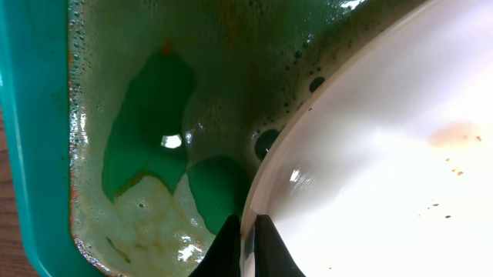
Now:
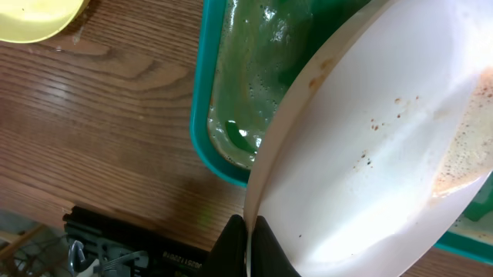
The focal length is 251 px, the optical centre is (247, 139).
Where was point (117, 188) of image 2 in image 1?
out of view
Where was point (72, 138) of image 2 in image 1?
out of view
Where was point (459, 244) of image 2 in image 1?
out of view
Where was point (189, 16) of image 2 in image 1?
out of view
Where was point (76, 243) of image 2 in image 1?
out of view
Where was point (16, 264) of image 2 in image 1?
out of view
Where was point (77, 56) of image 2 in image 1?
out of view
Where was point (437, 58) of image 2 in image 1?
out of view
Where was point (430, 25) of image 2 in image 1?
out of view
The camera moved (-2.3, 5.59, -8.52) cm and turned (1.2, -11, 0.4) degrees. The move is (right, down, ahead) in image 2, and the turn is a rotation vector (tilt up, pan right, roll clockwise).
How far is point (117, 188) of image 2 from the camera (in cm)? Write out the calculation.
Same point in image 1: out of view, so can't triangulate
Depth ≈ 27.1 cm
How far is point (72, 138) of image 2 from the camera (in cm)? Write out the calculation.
Same point in image 1: out of view, so can't triangulate
Depth ≈ 25.2 cm
